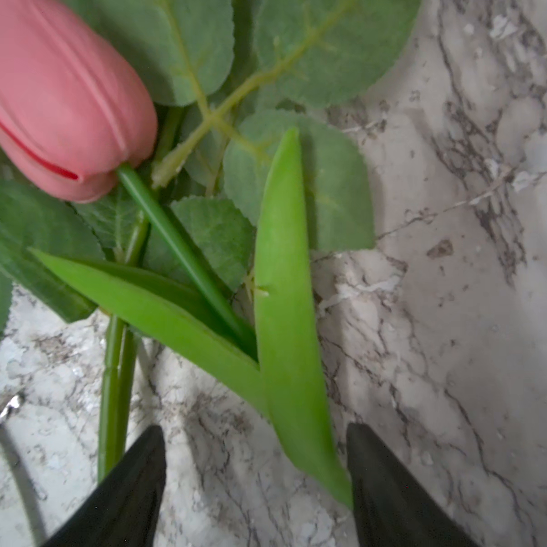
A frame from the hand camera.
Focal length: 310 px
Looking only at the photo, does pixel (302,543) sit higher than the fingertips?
no

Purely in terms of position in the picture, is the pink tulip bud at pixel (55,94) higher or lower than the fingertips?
higher

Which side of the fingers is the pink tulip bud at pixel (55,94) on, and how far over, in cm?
4.5 cm to the left

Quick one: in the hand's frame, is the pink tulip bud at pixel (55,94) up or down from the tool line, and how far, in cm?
9.1 cm up

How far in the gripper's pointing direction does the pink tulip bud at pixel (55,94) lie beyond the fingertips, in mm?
15 mm

